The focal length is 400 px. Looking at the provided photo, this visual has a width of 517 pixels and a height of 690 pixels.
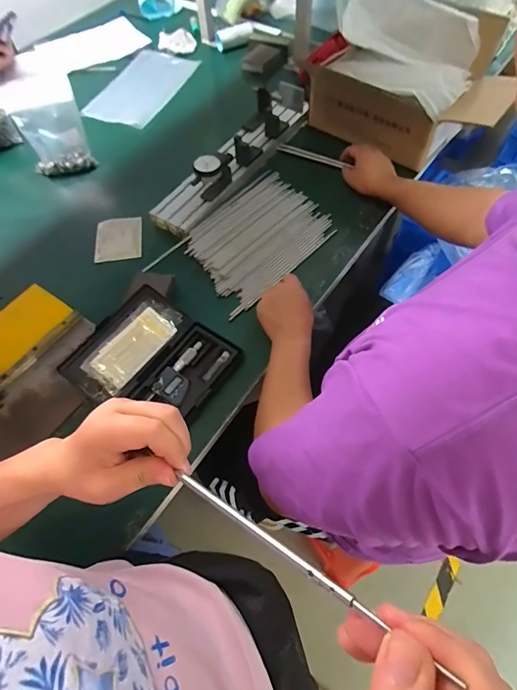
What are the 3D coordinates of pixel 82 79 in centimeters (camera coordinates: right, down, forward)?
(-42.9, -64.8, 97.5)

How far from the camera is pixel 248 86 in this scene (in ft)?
3.29

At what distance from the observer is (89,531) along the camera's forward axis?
503 mm

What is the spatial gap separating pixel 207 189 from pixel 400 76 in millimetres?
429

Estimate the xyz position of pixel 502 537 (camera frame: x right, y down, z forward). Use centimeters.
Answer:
(15.1, 11.9, 24.6)

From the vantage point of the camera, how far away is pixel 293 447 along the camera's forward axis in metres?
0.36

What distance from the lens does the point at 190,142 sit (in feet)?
3.35

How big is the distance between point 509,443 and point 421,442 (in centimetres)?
4.5

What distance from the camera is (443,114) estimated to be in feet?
2.40

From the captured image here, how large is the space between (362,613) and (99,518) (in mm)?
437

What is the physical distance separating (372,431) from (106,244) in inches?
25.80

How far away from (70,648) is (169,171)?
41.23 inches

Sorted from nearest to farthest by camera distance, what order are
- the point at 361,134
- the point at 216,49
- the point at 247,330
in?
the point at 247,330
the point at 361,134
the point at 216,49

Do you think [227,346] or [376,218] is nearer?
[227,346]

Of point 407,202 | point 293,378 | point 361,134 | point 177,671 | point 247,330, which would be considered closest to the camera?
point 177,671

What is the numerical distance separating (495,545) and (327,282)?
50.9cm

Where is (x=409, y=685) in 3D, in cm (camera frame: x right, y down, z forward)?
(5.2, 11.7, 13.7)

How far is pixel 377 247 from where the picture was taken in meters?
1.28

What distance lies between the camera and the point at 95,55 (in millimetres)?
1159

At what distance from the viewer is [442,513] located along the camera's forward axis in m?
0.25

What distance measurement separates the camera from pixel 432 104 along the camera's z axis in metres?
0.73

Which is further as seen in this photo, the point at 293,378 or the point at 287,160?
the point at 287,160

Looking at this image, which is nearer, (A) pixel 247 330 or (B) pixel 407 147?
(A) pixel 247 330
